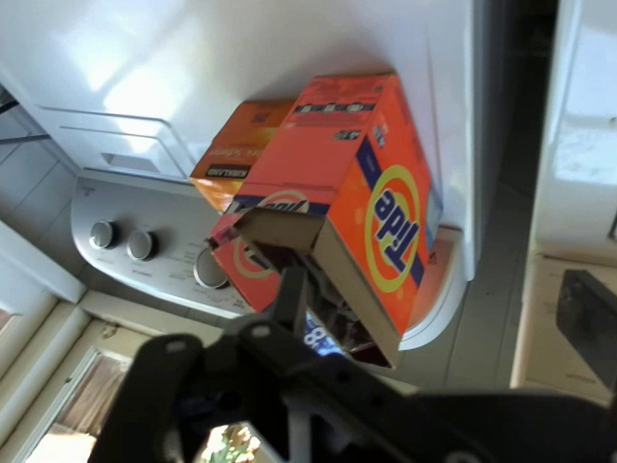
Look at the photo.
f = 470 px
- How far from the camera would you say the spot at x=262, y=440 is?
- The camera is 4.3 inches from the spot at x=262, y=440.
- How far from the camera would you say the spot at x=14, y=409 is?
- The camera is 40.9 inches from the spot at x=14, y=409.
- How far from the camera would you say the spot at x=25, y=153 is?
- The camera is 40.7 inches from the spot at x=25, y=153.
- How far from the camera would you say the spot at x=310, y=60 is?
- The camera is 19.2 inches from the spot at x=310, y=60.
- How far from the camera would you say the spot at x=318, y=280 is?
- The camera is 15.2 inches from the spot at x=318, y=280.
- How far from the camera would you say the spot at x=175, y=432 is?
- The camera is 3.4 inches from the spot at x=175, y=432.
